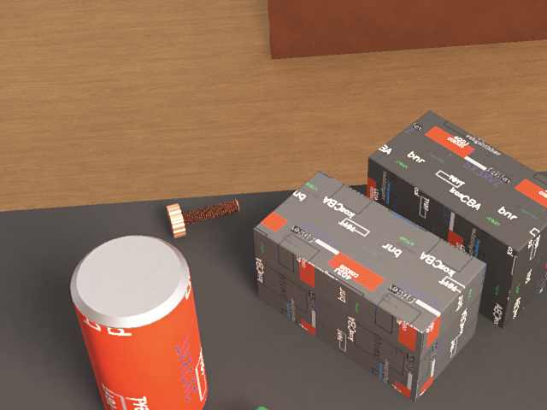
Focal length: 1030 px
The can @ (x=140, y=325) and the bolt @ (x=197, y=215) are 20 centimeters apart.
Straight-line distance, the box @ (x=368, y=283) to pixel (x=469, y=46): 182 centimeters.
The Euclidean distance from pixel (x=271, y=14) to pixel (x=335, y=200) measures 163 centimeters.
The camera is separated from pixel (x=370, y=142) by 215 centimeters.
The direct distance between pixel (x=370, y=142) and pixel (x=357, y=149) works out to 4 centimeters.
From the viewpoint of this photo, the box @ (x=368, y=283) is 62 centimeters away.
